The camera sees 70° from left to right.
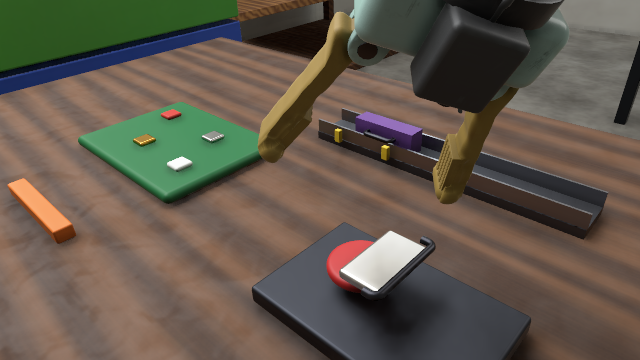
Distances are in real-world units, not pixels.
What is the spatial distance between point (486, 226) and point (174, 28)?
2.984ft

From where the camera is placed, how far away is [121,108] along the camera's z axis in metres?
0.708

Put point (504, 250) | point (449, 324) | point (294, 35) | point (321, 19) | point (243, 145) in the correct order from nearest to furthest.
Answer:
point (449, 324), point (504, 250), point (243, 145), point (294, 35), point (321, 19)

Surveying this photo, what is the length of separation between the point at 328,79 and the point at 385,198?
261 mm

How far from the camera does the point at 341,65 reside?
22.0 centimetres

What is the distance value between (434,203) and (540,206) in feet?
0.314

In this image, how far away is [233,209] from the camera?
46.4 centimetres

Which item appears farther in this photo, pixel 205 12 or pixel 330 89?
pixel 205 12

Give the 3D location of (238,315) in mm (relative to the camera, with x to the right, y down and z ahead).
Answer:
(-61, 102, 345)

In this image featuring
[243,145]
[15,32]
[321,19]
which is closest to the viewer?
[243,145]

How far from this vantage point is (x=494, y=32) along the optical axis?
6.53 inches

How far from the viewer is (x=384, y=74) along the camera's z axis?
2.972 meters

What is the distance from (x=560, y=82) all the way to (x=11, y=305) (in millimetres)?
2980

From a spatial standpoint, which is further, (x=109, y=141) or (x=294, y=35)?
(x=294, y=35)

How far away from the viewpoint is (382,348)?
11.64 inches

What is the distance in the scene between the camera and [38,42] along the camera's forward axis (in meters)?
0.883

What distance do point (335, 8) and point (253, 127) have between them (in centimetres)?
416.3

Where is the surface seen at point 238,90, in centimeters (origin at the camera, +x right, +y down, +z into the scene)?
(-13.4, -14.7, 75.6)

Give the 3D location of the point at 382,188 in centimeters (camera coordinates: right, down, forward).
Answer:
(6.6, 0.9, 48.7)

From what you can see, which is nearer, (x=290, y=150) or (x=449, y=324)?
(x=449, y=324)

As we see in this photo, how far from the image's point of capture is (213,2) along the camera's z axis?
112.8cm

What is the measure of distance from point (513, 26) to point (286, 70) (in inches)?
27.19

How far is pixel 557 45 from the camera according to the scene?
190 millimetres
